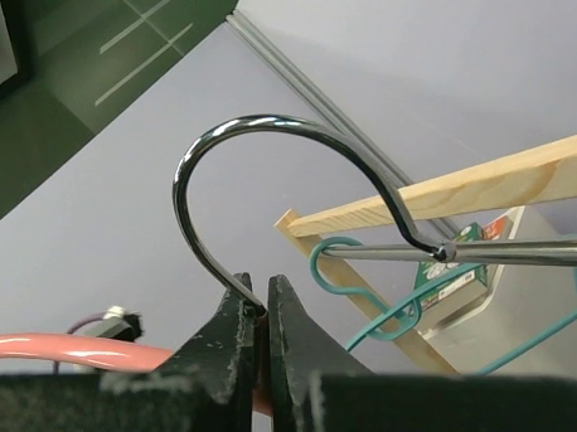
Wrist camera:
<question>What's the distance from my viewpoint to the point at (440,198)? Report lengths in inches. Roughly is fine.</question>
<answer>Approximately 7 in</answer>
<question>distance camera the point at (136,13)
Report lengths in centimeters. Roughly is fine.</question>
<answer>Approximately 284 cm</answer>
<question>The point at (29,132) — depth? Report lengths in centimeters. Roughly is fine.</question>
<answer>Approximately 248 cm</answer>
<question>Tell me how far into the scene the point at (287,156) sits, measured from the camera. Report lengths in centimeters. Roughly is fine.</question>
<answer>Approximately 106 cm</answer>
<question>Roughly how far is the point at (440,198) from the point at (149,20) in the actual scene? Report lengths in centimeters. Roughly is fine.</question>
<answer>Approximately 308 cm</answer>
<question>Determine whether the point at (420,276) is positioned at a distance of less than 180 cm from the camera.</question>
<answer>Yep</answer>
